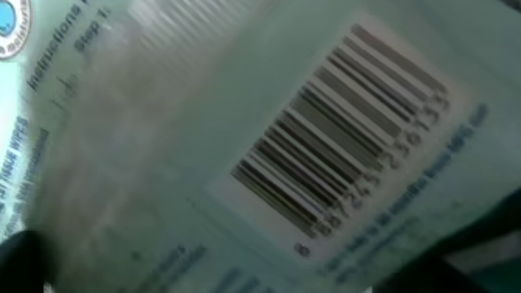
Prompt: Does the black barcode measure under 3 cm across? (Y/N)
Response: Y

Prompt: Right or left? Which way must the black barcode be moved for it to appear horizontally centred in the photo?
Response: left

